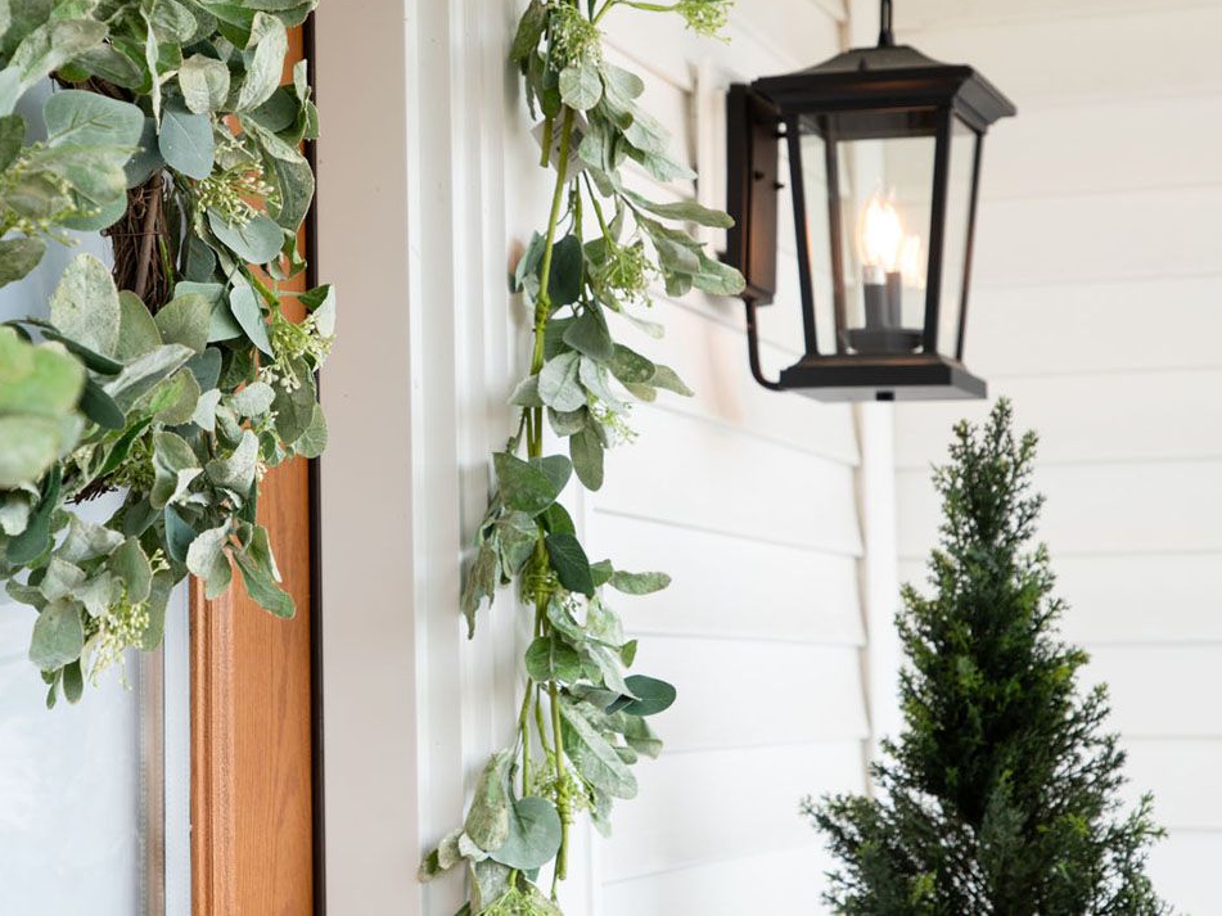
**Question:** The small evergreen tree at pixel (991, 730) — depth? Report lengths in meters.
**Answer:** around 2.562 m

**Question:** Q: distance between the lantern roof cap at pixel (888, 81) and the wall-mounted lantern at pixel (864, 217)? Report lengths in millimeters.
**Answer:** around 147 mm

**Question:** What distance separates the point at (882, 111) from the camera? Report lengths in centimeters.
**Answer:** around 270.2 cm

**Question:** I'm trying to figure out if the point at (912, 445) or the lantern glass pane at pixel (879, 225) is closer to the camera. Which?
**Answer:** the lantern glass pane at pixel (879, 225)

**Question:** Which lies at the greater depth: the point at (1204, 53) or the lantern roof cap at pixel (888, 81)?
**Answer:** the point at (1204, 53)

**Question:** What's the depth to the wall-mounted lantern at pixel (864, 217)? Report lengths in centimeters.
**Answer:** around 271.7 cm

